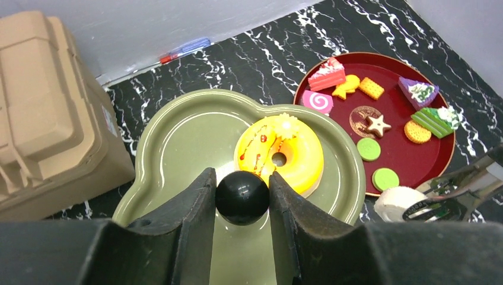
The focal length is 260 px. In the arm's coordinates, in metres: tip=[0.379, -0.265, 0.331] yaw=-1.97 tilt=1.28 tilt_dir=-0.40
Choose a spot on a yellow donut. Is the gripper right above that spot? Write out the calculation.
Yellow donut: at (278, 133)
Where the gripper would land: (242, 175)
Error right in the picture ~ 0.026 m
Error up in the picture ~ 0.037 m
Picture right, in the arm's axes = (cos(yaw), sin(yaw)) = (cos(-1.97), sin(-1.97)) = (-0.389, -0.921)
Picture up, in the arm's axes = (-sin(yaw), cos(yaw)) = (0.921, -0.389)
Move = error right * picture right + error up * picture up = 0.026 * (-0.389, -0.921) + 0.037 * (0.921, -0.389) = (0.024, -0.038) m
Goal = tip + move = (0.379, -0.265) + (0.024, -0.038) = (0.403, -0.303) m
Length of the move = sqrt(0.024**2 + (-0.038)**2) = 0.045 m
Lined up (within 0.02 m)? 0.045 >= 0.02, so no
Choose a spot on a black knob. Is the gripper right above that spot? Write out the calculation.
Black knob: at (241, 196)
Where the gripper would land: (242, 175)
Error right in the picture ~ 0.000 m
Error up in the picture ~ -0.016 m
Picture right, in the arm's axes = (cos(yaw), sin(yaw)) = (cos(-1.97), sin(-1.97)) = (-0.389, -0.921)
Picture up, in the arm's axes = (-sin(yaw), cos(yaw)) = (0.921, -0.389)
Move = error right * picture right + error up * picture up = 0.000 * (-0.389, -0.921) + (-0.016) * (0.921, -0.389) = (-0.015, 0.006) m
Goal = tip + move = (0.379, -0.265) + (-0.015, 0.006) = (0.364, -0.259) m
Length of the move = sqrt((-0.015)**2 + 0.006**2) = 0.016 m
Lined up (within 0.02 m)? 0.016 < 0.02, so yes
